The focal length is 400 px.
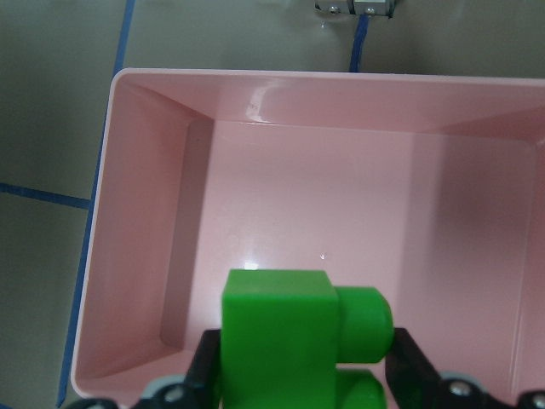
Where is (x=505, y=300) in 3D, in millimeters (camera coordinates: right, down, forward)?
(179, 74, 306)

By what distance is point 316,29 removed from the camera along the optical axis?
14.19 inches

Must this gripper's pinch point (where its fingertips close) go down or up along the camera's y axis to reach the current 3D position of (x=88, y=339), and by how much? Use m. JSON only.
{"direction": "down", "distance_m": 0.045}

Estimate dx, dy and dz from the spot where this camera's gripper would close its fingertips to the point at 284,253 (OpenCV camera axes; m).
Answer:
(-0.002, -0.014, 0.193)

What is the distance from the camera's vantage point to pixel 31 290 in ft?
1.418

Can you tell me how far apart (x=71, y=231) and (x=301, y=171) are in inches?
10.06

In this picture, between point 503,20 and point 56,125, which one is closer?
point 503,20

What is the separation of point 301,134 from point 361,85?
0.109 m

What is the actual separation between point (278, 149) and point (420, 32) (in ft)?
0.509

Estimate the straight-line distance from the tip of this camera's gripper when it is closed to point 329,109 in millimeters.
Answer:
198

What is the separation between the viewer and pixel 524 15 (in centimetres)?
31.5

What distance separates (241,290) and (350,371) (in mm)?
53

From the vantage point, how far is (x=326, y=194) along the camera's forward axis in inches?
13.65

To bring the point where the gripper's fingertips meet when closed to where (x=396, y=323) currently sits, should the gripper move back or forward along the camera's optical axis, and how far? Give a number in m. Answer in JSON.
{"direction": "forward", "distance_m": 0.166}

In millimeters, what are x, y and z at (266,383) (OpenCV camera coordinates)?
(-2, 60, 132)

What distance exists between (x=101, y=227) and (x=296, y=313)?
0.218 metres

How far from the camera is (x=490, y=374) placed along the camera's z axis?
306 mm

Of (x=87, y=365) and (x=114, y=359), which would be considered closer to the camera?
(x=87, y=365)

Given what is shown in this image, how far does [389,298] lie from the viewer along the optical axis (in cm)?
32.9

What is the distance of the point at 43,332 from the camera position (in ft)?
1.395

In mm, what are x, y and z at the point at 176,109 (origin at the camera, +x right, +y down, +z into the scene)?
(-88, -86, 359)

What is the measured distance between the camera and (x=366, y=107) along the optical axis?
11.41 inches

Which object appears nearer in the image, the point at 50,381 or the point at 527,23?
the point at 527,23

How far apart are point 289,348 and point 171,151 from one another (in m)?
0.280

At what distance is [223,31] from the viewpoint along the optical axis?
386mm

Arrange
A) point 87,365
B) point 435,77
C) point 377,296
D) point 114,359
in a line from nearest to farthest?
point 377,296 → point 435,77 → point 87,365 → point 114,359

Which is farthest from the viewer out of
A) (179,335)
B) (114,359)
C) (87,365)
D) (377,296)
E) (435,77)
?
(179,335)
